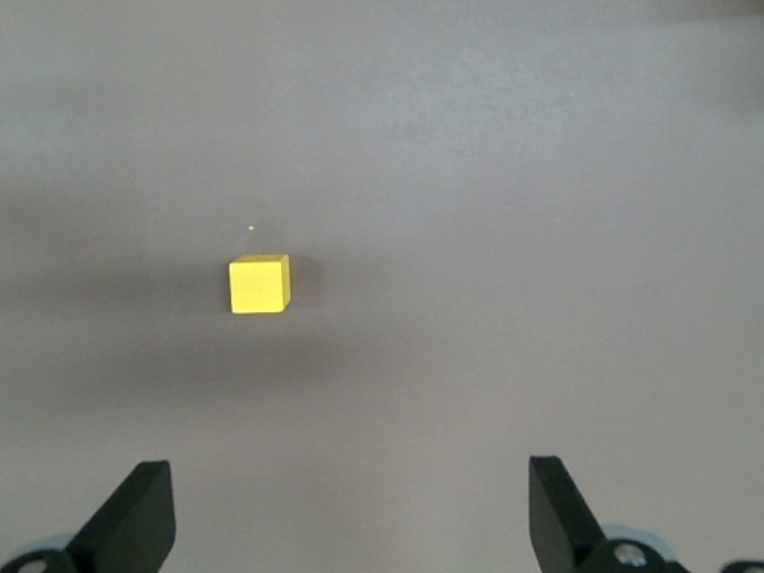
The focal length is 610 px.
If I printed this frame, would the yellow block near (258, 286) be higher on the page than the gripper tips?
Yes.
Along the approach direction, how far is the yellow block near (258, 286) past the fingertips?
It's 40.1 cm.
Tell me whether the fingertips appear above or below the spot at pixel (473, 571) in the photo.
In the photo, the fingertips are above the spot at pixel (473, 571).
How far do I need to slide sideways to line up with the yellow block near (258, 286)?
10.9 cm to the left or so.
